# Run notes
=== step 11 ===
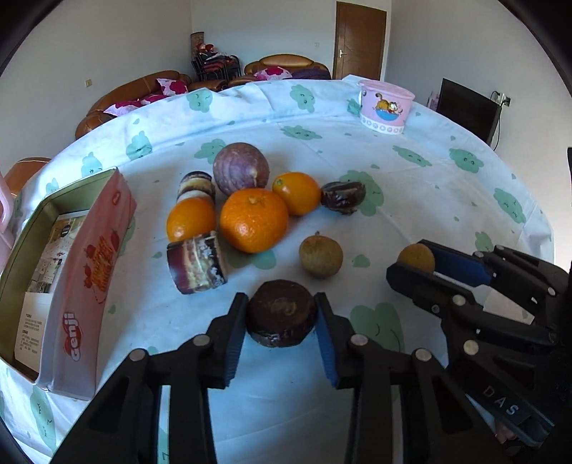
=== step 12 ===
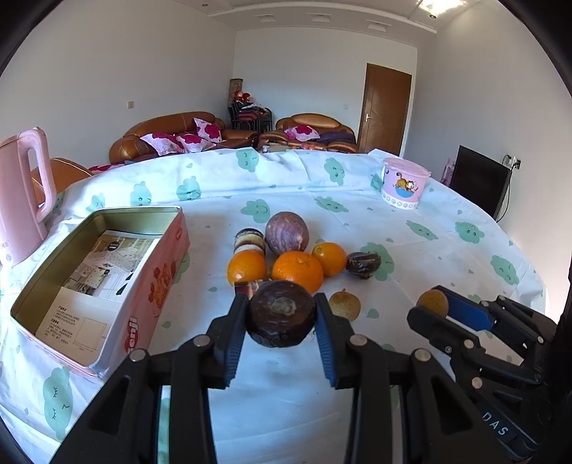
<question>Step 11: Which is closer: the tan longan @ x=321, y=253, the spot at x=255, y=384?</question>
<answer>the spot at x=255, y=384</answer>
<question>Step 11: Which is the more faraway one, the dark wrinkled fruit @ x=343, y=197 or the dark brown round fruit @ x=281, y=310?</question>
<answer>the dark wrinkled fruit</answer>
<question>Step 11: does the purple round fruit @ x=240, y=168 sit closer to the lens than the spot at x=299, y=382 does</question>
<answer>nope</answer>
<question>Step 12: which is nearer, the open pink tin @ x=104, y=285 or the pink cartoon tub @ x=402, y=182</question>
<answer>the open pink tin</answer>
